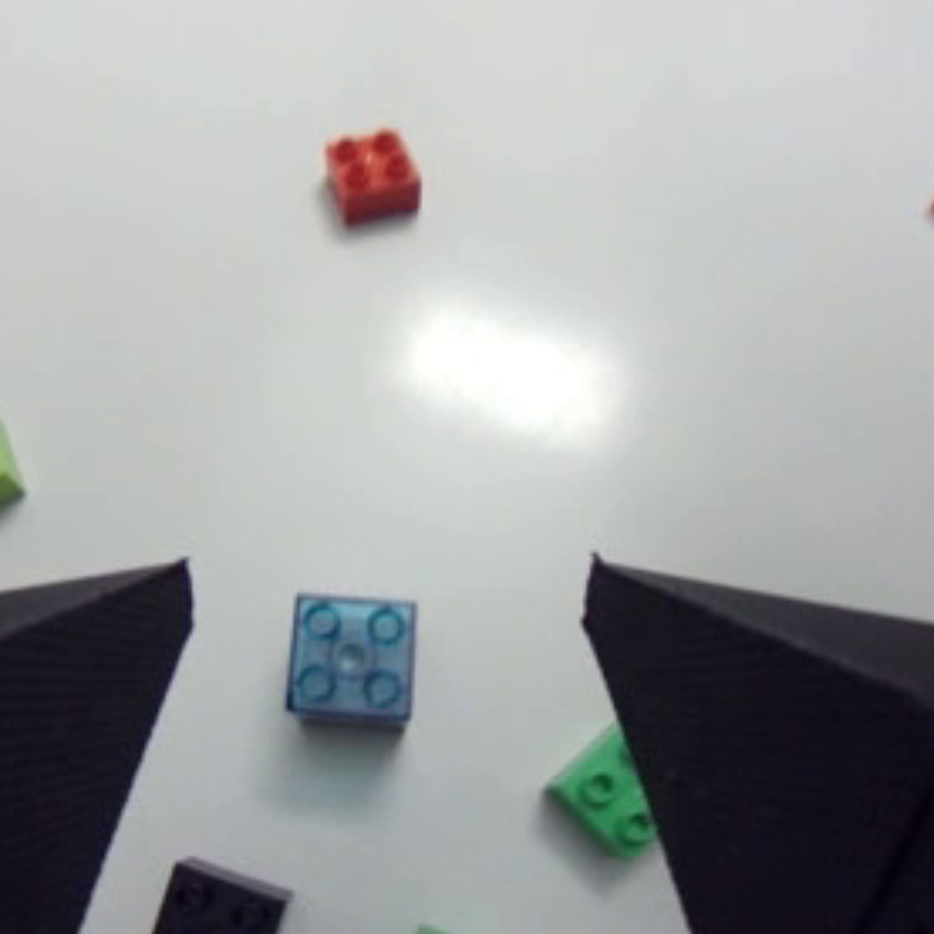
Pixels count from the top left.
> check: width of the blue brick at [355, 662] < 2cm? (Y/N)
N
